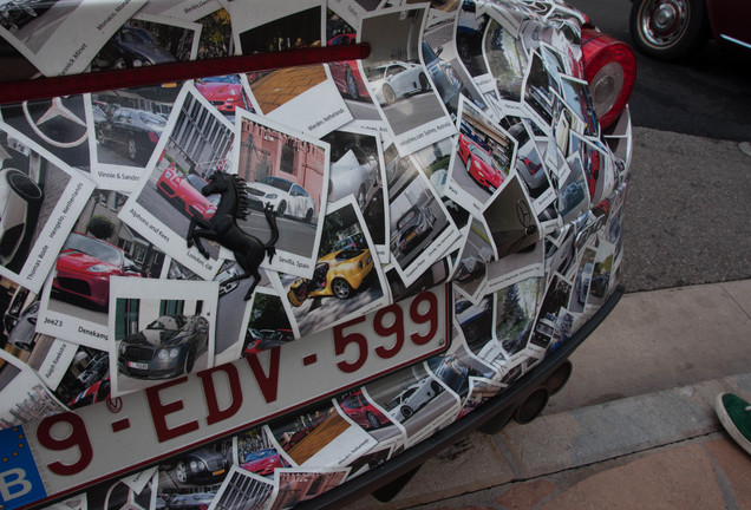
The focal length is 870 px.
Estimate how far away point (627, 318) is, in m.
2.13
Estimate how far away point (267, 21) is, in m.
1.01
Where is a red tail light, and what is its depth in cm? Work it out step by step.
Pixel: (608, 73)
Opposite edges: (602, 33), (614, 121)
Size in pixels = sqrt((614 - 602)^2 + (121 - 33)^2) = 89 px
Physical size: about 15.5 cm
Distance from the camera = focal length * physical size / size in pixels = 870 * 15.5 / 89 = 151.5 cm
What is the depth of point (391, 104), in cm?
110.2
